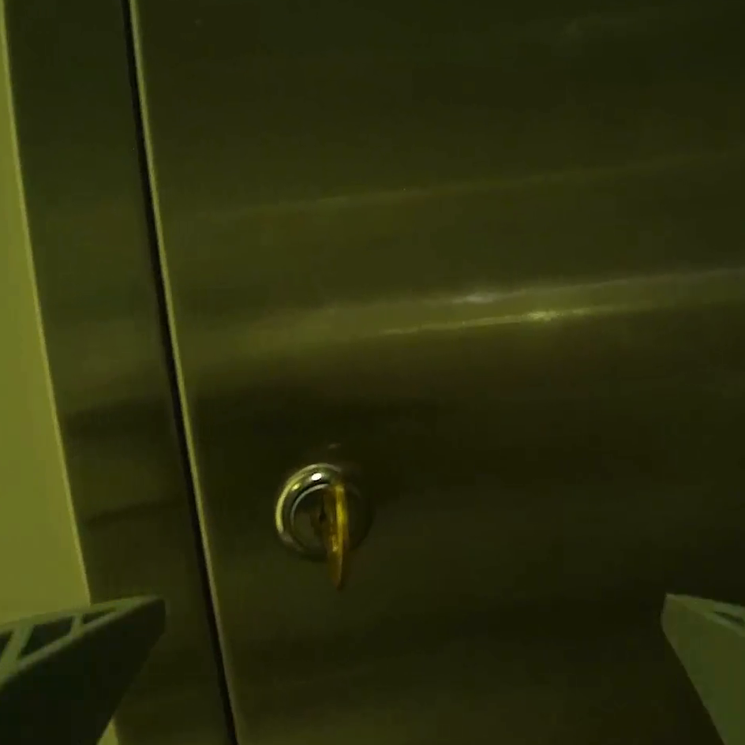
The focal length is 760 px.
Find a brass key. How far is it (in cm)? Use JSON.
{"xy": [335, 562], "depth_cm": 17.1}
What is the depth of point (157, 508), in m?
0.16
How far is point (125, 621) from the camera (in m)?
0.10
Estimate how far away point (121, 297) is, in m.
0.15
